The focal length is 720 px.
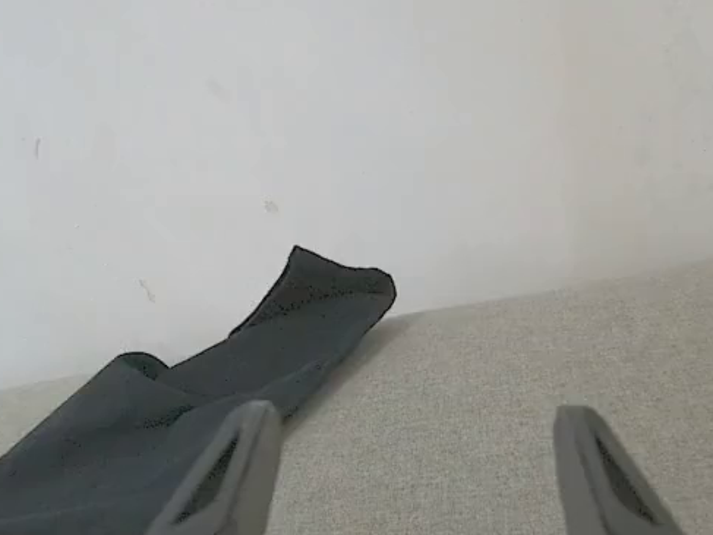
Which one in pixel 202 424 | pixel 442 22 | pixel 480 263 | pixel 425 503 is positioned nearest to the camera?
pixel 425 503

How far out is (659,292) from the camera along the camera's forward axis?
14.99 inches

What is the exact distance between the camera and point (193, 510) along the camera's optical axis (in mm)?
85

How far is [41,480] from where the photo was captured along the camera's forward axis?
341 mm

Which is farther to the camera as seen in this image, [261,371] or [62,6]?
[62,6]

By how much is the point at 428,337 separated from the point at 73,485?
0.625 ft

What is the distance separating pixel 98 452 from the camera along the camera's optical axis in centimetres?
34.6

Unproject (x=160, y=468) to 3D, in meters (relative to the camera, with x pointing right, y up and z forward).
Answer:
(-0.087, -0.090, 0.323)

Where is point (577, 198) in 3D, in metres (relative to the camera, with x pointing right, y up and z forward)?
(0.158, 0.049, 0.512)

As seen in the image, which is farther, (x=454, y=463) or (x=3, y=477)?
(x=3, y=477)

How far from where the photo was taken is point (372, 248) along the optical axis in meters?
0.55

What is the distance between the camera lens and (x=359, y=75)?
490 mm

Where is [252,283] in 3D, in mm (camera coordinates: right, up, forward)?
(-82, -14, 578)

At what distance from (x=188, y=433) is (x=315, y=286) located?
0.11 meters

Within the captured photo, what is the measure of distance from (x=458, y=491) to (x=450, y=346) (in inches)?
4.72

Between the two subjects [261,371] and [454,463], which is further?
[261,371]

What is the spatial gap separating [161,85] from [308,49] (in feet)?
0.34

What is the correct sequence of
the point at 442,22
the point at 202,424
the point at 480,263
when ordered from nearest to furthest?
the point at 202,424
the point at 442,22
the point at 480,263

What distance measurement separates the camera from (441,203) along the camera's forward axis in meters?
0.53

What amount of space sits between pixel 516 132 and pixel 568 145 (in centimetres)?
3.8

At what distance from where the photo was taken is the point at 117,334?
0.62 m

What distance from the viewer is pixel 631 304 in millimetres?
378

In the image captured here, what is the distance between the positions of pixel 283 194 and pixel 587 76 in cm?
22.6
